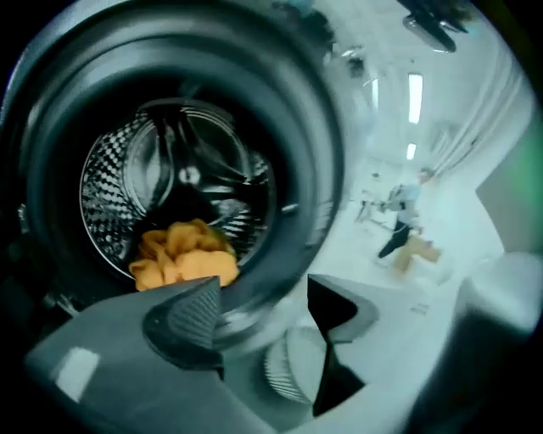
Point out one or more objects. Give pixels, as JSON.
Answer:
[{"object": "orange cloth", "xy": [183, 259]}]

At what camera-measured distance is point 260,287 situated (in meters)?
0.23

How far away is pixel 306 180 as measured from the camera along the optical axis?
0.15m

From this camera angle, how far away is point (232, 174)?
0.54m

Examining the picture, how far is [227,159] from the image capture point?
0.50 metres

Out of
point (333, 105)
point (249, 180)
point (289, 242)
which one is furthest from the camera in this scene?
point (249, 180)

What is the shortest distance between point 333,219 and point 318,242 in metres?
0.05

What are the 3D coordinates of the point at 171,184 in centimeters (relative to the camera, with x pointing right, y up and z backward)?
(-38.0, 11.8, -43.1)

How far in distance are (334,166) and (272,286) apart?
23.0 centimetres

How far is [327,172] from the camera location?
15.5 cm

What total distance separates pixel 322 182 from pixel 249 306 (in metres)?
0.26

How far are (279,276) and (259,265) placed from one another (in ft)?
0.17

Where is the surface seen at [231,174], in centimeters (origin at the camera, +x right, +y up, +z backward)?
(-16.1, 17.5, -53.6)

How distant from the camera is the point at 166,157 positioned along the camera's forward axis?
0.38m

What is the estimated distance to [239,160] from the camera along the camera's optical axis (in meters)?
0.52

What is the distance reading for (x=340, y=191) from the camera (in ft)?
0.60

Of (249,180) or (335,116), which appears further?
(249,180)

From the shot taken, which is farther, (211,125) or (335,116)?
(211,125)
